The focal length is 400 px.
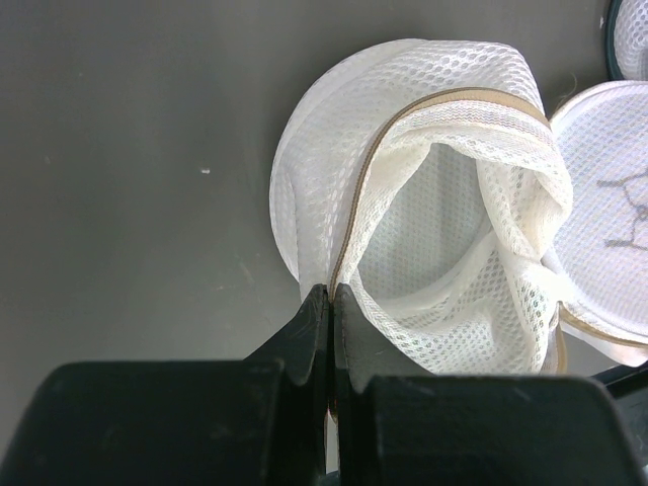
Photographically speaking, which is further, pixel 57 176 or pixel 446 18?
pixel 446 18

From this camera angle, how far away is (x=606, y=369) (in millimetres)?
384

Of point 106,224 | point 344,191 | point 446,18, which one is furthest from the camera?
point 446,18

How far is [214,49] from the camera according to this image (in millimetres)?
184

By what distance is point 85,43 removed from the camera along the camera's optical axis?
0.166 metres

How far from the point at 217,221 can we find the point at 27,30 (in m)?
0.109

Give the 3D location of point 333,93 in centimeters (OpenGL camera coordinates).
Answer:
(0.2, 6.8, -17.9)

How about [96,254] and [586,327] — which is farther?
[586,327]

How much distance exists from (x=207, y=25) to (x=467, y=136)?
128mm

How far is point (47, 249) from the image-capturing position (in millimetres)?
183

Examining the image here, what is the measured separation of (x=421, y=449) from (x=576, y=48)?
31.4 centimetres

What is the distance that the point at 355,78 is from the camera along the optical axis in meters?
0.173

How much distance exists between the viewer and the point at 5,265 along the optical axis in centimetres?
17.9

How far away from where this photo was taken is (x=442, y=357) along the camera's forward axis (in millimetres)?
185

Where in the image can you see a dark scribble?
(640, 213)

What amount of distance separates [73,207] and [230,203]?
72 mm

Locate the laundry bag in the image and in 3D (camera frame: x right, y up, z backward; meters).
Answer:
[446,233], at (0.068, 0.006, -0.230)

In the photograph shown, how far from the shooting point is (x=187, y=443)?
0.099 ft

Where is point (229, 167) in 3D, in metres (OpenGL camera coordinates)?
(-0.051, 0.039, -0.202)
